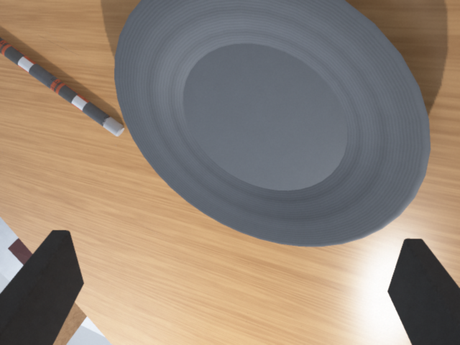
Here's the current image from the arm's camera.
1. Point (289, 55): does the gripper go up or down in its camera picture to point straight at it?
Up
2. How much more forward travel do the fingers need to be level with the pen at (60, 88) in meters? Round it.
~0.20 m
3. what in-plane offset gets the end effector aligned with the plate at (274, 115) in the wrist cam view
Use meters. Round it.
Right by 0.02 m, up by 0.00 m
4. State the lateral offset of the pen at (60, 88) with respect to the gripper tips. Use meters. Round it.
Left by 0.14 m
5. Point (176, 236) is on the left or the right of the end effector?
Left
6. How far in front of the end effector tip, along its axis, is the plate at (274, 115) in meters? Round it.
~0.12 m
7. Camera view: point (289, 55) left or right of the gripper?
Right
